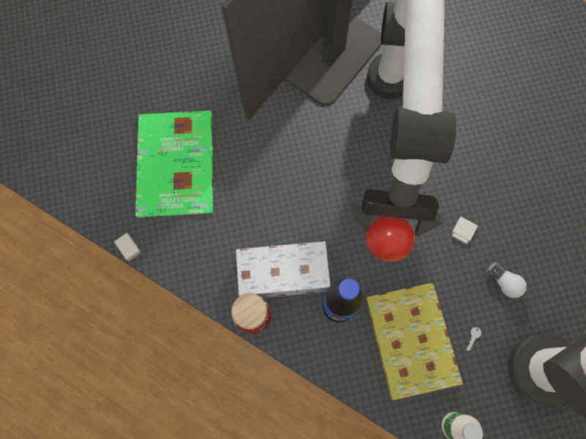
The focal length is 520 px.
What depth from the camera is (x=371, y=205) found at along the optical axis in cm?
84.1

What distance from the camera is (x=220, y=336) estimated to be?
186.4cm

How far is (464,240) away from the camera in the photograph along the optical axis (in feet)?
3.35

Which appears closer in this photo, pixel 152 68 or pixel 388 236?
pixel 388 236

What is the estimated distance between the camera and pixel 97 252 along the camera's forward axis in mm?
1955

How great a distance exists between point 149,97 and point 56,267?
3.570 ft

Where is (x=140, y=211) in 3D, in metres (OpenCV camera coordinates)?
(-0.306, -0.015, 1.046)

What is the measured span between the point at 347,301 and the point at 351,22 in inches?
26.42

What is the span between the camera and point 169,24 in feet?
3.87

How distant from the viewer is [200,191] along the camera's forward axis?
105.7cm

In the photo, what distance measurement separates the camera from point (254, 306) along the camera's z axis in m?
0.90

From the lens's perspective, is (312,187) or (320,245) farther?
(312,187)

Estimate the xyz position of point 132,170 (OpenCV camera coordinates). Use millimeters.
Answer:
(-333, -101, 1082)

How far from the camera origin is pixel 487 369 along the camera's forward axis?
0.96 meters

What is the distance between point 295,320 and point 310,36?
544 millimetres

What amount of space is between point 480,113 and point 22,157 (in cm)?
97.0

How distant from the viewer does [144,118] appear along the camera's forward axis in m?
1.10

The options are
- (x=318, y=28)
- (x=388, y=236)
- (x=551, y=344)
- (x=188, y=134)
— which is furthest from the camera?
(x=188, y=134)

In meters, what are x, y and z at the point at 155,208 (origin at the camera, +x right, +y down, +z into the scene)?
(-0.276, -0.021, 1.048)

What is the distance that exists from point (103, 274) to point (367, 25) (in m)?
1.32

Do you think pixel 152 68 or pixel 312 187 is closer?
pixel 312 187

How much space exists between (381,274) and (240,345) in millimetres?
974

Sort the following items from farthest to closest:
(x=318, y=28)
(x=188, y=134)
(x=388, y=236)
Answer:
(x=188, y=134) > (x=318, y=28) > (x=388, y=236)
